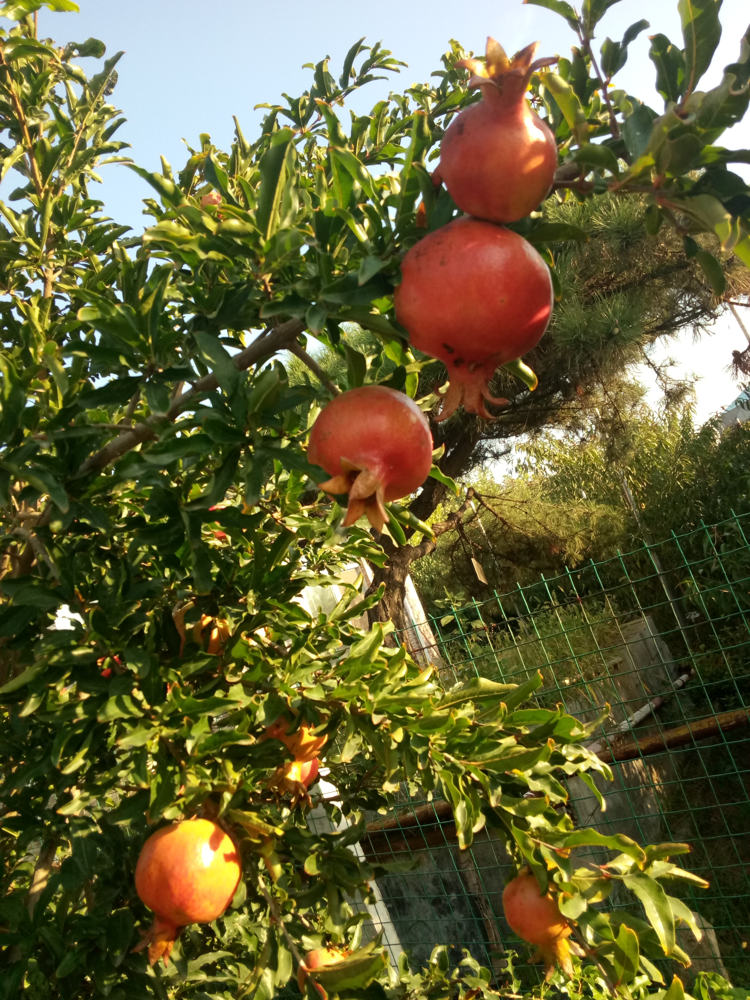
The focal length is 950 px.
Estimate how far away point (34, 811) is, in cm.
76.5
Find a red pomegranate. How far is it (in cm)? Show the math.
Position in the image: (473, 304)
Opposite edges: (471, 412), (475, 220)
Size in the image = √((475 − 471)² + (412 − 220)²) = 192 px
Physical size ≈ 9.7 cm
Distance = focal length × physical size ÷ size in the image = 950 × 9.7 ÷ 192 = 48.0 cm
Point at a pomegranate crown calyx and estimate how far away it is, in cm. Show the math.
Position in the image: (504, 65)
Opposite edges: (457, 65), (558, 57)
Size in the image = √((558 − 457)² + (65 − 57)²) = 101 px
Physical size ≈ 5.2 cm
Distance = focal length × physical size ÷ size in the image = 950 × 5.2 ÷ 101 = 48.9 cm
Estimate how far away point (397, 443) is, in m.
0.512
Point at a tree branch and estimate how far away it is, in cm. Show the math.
Position in the image: (192, 397)
Opposite edges: (76, 477), (302, 323)
Size in the image = √((302 − 76)² + (477 − 323)²) = 273 px
Physical size ≈ 17.6 cm
Distance = focal length × physical size ÷ size in the image = 950 × 17.6 ÷ 273 = 61.2 cm
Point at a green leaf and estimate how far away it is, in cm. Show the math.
Position in the image: (272, 181)
Opposite edges: (263, 237), (282, 128)
Size in the image = √((282 − 263)² + (237 − 128)²) = 111 px
Physical size ≈ 6.5 cm
Distance = focal length × physical size ÷ size in the image = 950 × 6.5 ÷ 111 = 55.6 cm
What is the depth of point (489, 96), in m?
0.487
